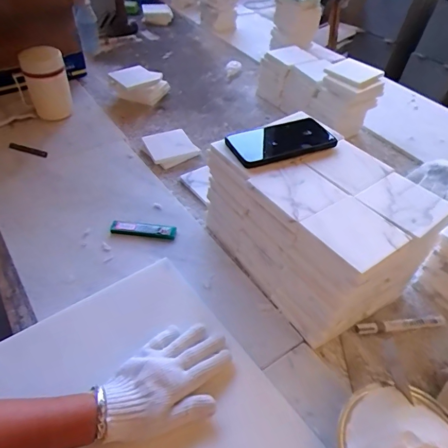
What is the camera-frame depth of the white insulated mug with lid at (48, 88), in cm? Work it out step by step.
Opposite edges: (36, 46), (58, 120)
True size across the view ≈ 18.1 cm
Apparent size = √((58 - 36)² + (120 - 46)²) = 77 px
Focal length ≈ 380 px
Depth = focal length × true size / apparent size = 380 × 18.1 / 77 = 89.3 cm
